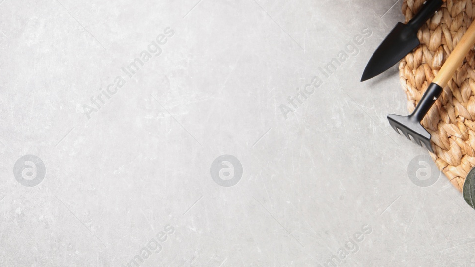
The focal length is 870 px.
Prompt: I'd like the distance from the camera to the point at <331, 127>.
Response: The camera is 72.4 centimetres from the point at <331, 127>.

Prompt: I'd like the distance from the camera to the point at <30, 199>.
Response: The camera is 73.8 centimetres from the point at <30, 199>.

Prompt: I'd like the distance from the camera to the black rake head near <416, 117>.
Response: The camera is 67.1 centimetres from the black rake head near <416, 117>.

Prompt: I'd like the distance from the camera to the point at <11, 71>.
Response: The camera is 75.5 centimetres from the point at <11, 71>.

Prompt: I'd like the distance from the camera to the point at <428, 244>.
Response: The camera is 70.3 centimetres from the point at <428, 244>.

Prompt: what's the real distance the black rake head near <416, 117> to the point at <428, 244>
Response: They're about 11.0 centimetres apart.

